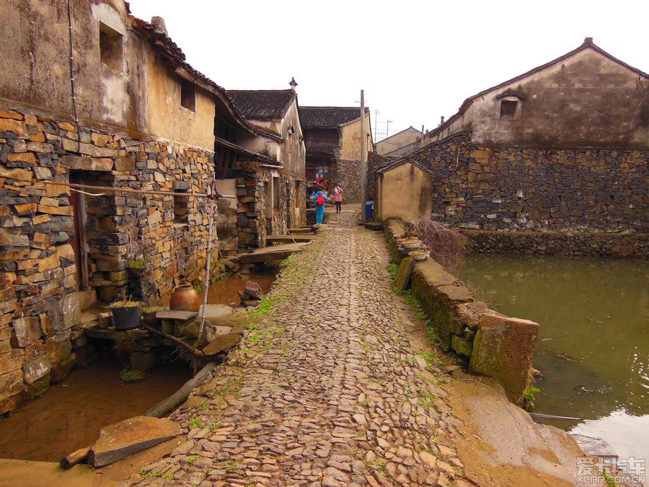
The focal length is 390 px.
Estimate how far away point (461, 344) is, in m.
5.152
